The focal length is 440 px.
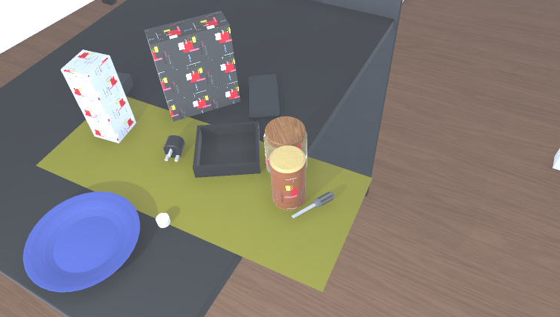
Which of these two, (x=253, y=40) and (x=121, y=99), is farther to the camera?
(x=253, y=40)

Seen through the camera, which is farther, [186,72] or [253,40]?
[253,40]

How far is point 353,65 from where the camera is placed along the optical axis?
114.8 cm

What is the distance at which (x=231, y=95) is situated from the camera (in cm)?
104.8

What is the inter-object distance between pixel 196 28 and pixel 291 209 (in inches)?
16.63

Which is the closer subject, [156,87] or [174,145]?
[174,145]

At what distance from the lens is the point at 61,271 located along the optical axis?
78.3cm

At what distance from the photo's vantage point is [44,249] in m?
0.810

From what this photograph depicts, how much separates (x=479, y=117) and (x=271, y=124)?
1.723 metres

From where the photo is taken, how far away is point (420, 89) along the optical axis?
7.855 ft

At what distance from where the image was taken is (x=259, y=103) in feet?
3.456

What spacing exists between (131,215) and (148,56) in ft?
1.814

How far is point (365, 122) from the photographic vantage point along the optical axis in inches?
64.33

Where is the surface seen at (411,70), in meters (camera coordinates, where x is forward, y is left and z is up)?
(2.506, -0.753, 0.504)

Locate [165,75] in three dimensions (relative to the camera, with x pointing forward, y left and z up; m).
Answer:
(0.938, 0.248, 0.179)

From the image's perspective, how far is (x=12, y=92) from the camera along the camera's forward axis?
1138 mm

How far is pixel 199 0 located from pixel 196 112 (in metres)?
0.551
